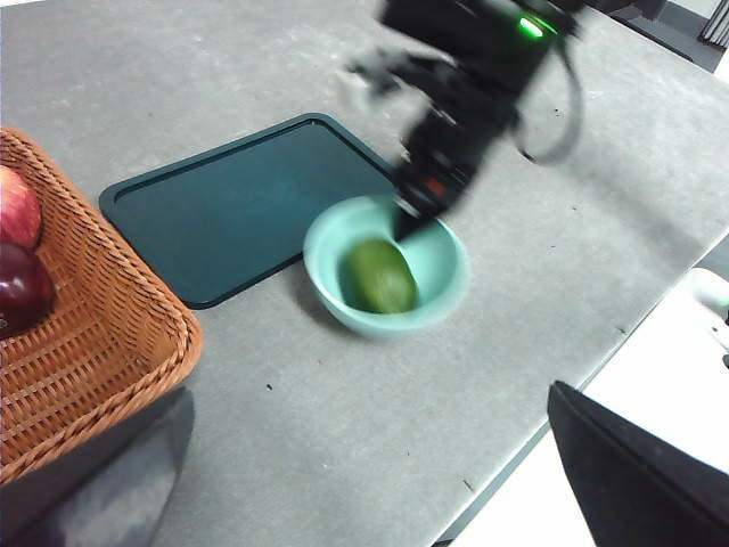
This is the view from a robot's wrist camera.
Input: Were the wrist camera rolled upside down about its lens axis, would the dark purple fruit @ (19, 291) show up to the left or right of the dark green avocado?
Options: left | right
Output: right
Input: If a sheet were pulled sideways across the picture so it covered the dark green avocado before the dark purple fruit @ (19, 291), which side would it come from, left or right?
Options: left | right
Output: right
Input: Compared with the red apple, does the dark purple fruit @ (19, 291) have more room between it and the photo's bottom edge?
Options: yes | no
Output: no
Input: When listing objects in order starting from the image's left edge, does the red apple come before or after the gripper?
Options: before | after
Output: before
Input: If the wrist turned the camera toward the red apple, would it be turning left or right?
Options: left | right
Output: left
